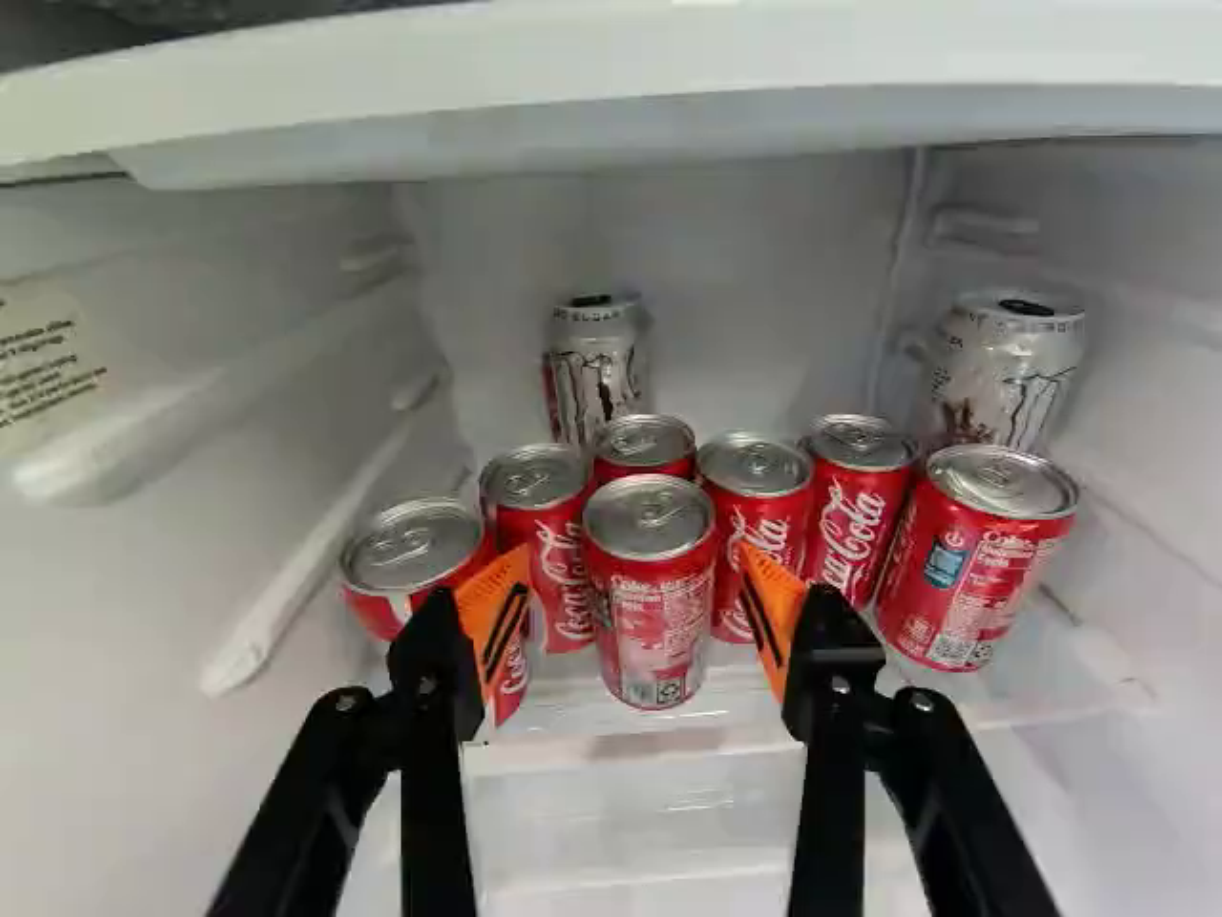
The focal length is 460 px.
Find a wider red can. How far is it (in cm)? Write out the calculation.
Location: (638, 444)
Edges: (595, 451), (694, 444)
Size in the image = sqrt((694 - 595)**2 + (451 - 444)**2) = 99 px
Actual size ~ 5.0 cm
Depth = focal length * actual size / size in the image = 460 * 5.0 / 99 = 23.2 cm
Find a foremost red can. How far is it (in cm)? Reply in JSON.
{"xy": [990, 511], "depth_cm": 17.9}
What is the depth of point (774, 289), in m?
0.37
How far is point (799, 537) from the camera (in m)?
0.21
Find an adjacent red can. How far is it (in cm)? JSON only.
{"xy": [757, 476], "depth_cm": 20.7}
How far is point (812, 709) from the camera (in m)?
0.11
